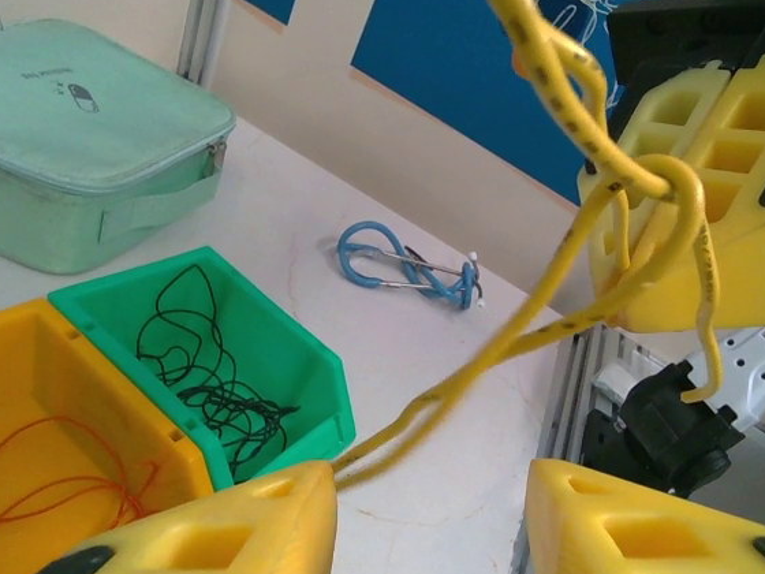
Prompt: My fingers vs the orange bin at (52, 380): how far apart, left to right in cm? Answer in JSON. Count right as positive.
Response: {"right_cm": -22.6}

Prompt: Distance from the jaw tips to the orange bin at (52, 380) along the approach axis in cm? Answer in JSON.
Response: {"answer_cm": 19.4}

